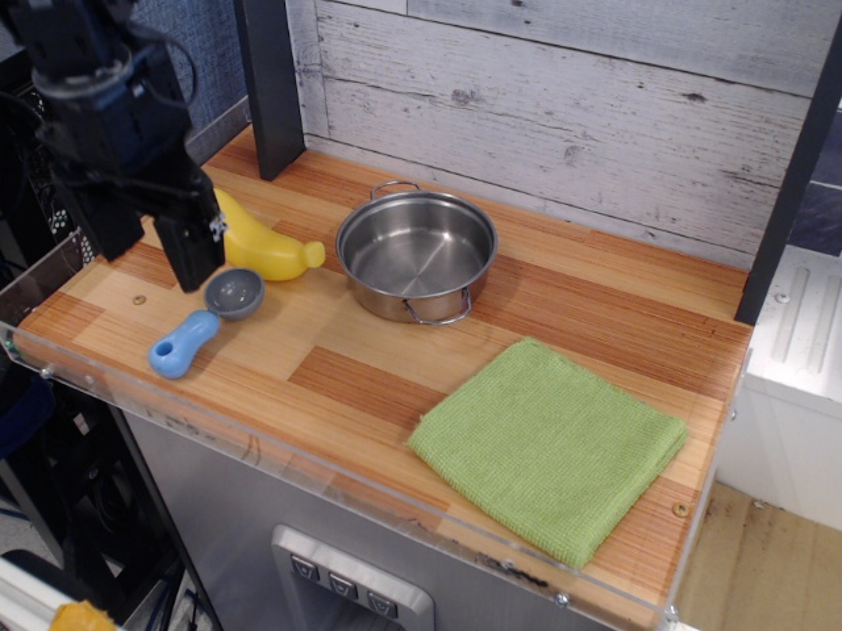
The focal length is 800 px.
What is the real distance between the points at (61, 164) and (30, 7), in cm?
9.8
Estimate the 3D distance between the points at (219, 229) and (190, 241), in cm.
1.4
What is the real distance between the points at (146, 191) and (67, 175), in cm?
4.1
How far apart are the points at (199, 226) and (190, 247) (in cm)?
1.1
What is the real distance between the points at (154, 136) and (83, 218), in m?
0.066
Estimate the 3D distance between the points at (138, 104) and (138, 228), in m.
0.095
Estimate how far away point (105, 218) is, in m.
0.401
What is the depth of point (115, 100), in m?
0.331
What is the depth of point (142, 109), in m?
0.346
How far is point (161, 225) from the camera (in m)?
0.355
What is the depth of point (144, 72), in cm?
34.0
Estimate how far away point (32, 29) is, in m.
0.304
